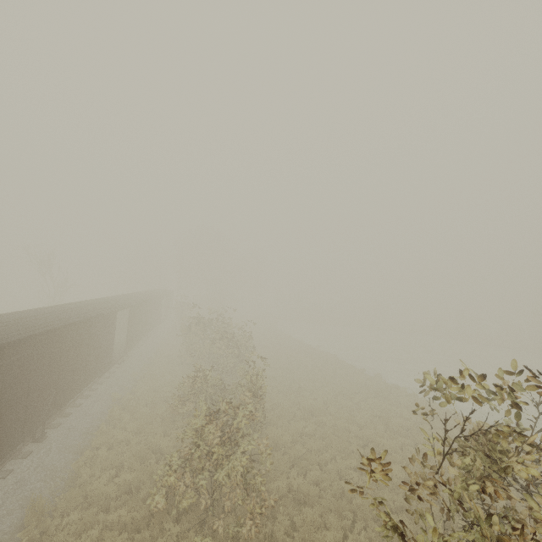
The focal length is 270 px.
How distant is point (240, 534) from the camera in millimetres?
7895

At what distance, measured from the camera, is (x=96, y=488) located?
368 inches

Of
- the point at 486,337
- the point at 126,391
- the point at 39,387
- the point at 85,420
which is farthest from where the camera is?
the point at 486,337

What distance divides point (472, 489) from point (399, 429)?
45.2 ft

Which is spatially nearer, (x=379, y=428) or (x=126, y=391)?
(x=379, y=428)

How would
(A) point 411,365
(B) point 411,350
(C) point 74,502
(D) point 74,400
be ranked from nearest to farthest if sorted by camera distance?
(C) point 74,502, (D) point 74,400, (A) point 411,365, (B) point 411,350

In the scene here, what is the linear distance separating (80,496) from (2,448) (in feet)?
9.18

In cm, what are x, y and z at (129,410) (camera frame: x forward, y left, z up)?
(1462, 761, -751)

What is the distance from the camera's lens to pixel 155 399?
52.6ft

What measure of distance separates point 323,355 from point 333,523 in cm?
2182

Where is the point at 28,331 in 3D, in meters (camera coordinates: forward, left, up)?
(9.20, 8.24, -2.06)

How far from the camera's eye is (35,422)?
9.77 meters

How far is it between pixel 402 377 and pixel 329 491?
2034 centimetres

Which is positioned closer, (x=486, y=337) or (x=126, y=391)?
(x=126, y=391)

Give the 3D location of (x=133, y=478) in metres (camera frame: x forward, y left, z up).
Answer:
(9.73, 4.94, -7.44)

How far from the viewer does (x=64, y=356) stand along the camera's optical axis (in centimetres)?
1144

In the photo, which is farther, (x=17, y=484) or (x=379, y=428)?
(x=379, y=428)

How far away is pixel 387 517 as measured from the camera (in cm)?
364

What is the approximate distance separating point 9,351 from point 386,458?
14.9 metres

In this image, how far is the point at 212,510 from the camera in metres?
8.47
